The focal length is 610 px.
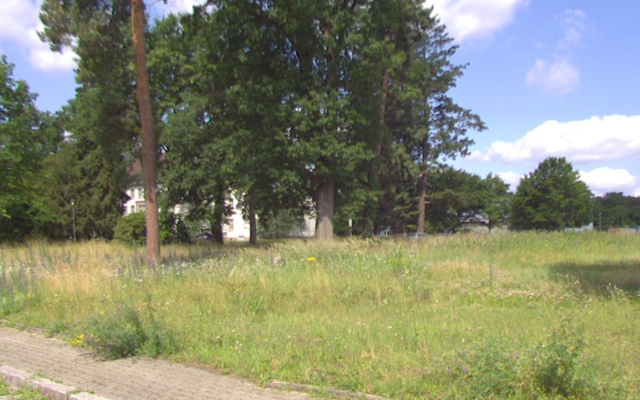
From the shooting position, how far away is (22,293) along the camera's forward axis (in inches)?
469

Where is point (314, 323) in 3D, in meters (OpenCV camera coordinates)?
(-0.08, 1.92, 9.63)

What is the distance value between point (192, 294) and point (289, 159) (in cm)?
2269

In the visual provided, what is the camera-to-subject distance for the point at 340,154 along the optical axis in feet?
112

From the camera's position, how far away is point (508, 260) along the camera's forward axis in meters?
24.5

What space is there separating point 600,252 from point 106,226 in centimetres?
6059

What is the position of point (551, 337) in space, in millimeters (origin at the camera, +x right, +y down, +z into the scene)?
(2906, 1679, 7463)

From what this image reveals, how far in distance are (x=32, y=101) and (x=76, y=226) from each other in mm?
26203

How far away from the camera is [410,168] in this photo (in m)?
74.4

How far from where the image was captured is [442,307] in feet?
37.8

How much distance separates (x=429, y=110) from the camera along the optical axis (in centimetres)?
7683

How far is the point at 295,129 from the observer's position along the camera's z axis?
108 feet

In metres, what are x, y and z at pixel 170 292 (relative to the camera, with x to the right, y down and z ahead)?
(-3.17, 1.93, 13.09)

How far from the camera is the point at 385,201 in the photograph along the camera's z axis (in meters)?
44.1

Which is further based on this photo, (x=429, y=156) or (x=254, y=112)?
(x=429, y=156)

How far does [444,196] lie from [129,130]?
57127 millimetres

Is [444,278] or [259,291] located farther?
[444,278]

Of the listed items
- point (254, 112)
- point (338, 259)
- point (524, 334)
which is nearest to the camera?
point (524, 334)

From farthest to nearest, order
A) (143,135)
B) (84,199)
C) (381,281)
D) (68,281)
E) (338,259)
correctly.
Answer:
(84,199), (143,135), (338,259), (381,281), (68,281)

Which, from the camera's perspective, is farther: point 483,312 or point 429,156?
point 429,156

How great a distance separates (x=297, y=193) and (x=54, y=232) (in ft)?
173

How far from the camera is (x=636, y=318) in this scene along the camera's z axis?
850 centimetres

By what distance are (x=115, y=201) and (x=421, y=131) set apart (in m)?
39.7
